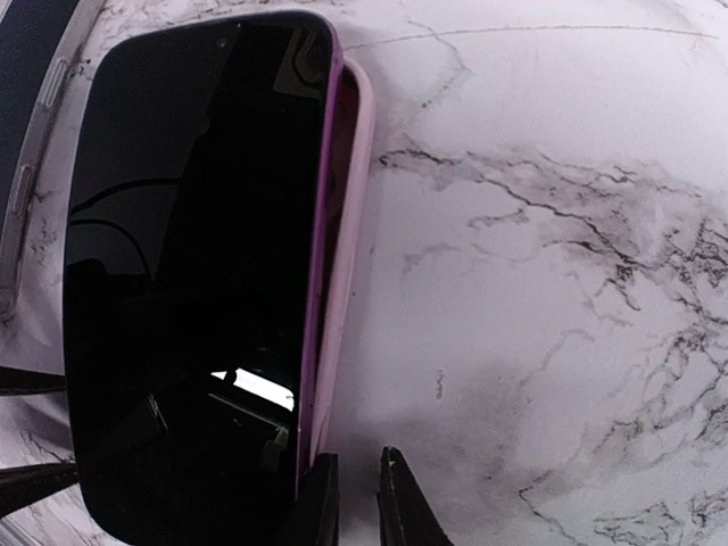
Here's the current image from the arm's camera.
* **wrist-cam gripper alignment to the smartphone @ <196, 238>:** 3 cm to the left, then 6 cm up.
* **the smartphone @ <196, 238> depth value:** 8 cm.
